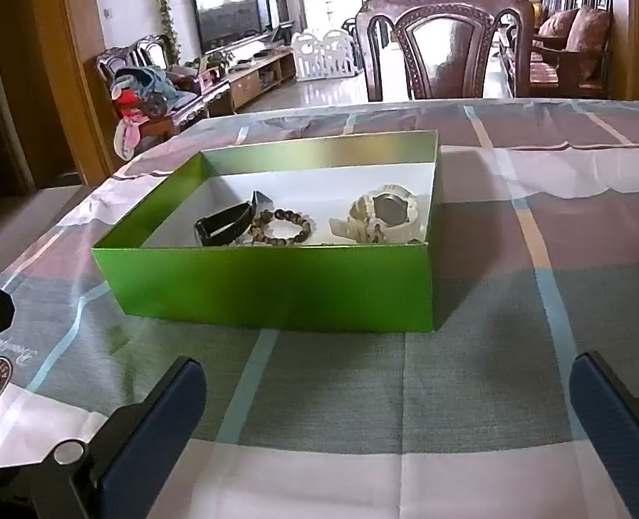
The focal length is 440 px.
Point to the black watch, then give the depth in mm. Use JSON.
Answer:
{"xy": [226, 223], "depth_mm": 460}

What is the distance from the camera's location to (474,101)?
2.312 feet

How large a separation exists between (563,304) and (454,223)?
143 millimetres

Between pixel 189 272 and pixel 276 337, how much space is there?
0.263 ft

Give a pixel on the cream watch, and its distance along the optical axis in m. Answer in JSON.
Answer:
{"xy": [387, 216], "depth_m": 0.394}

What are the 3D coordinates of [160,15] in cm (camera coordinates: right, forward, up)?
(-159.2, 349.1, 223.7)

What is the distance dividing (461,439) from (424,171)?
0.28m

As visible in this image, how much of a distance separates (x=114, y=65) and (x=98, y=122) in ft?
1.49

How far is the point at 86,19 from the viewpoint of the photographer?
2646 mm

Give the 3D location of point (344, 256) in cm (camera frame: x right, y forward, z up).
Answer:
(1.5, 26.9, 0.2)

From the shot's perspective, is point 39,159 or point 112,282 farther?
point 39,159

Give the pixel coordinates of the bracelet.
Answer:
(283, 226)

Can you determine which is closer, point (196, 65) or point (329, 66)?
point (196, 65)

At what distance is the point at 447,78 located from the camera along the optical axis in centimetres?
98.4

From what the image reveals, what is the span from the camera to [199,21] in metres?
3.93

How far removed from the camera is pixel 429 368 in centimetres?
26.8

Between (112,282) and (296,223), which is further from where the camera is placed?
(296,223)

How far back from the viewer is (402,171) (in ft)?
1.43

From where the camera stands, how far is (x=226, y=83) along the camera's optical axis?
372.8 cm

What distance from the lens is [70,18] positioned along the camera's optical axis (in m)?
2.50
